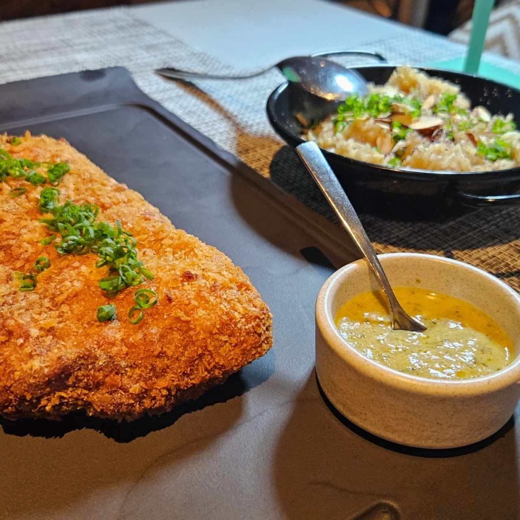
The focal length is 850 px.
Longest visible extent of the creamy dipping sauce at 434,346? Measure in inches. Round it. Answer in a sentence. The length of the creamy dipping sauce at 434,346 is about 3 inches.
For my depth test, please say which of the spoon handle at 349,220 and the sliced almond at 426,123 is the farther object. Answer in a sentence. Seen from the camera, of the spoon handle at 349,220 and the sliced almond at 426,123 the further one is the sliced almond.
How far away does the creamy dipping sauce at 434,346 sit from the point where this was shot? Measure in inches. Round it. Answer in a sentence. The distance from the camera to the creamy dipping sauce at 434,346 comes out to 13 inches.
